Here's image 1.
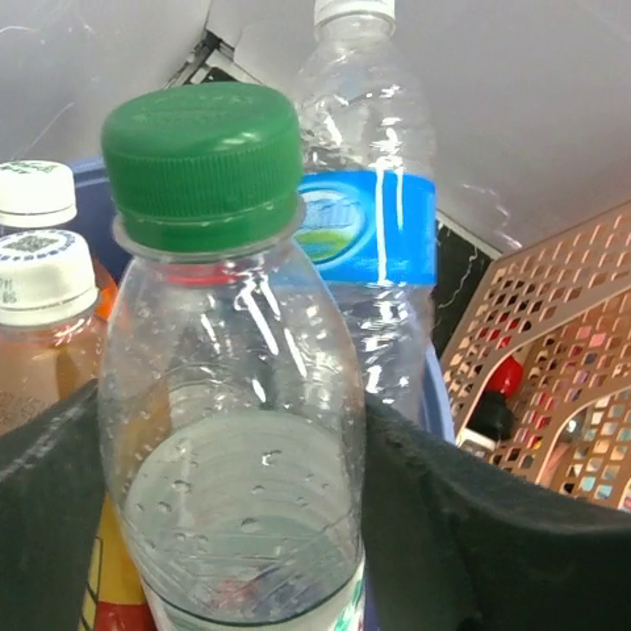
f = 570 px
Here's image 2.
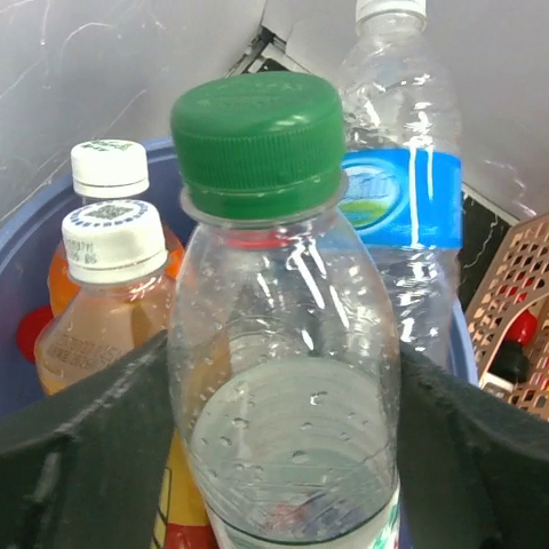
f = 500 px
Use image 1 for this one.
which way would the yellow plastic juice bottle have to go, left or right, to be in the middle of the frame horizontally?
Right
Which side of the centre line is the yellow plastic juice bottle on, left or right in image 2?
Left
